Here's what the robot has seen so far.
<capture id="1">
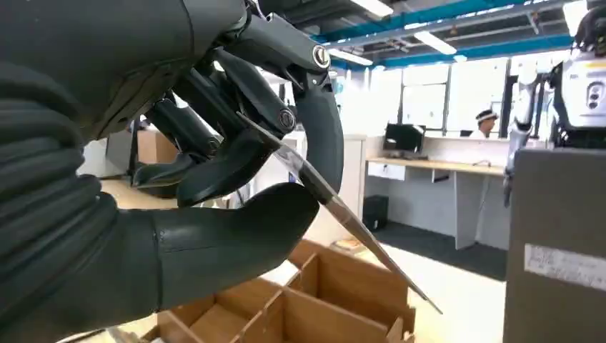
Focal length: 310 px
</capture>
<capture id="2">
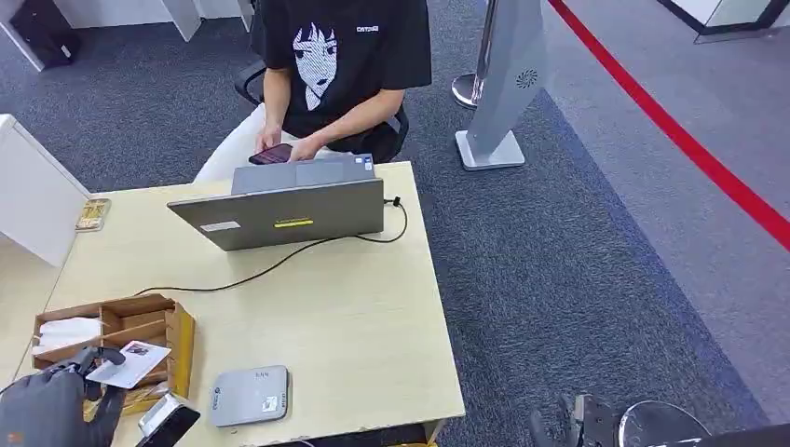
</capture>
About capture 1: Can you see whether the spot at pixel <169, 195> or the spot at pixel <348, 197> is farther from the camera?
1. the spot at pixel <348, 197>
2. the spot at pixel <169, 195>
2. the spot at pixel <169, 195>

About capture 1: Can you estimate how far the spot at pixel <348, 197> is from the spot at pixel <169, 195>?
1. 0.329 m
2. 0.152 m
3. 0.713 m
3. 0.713 m

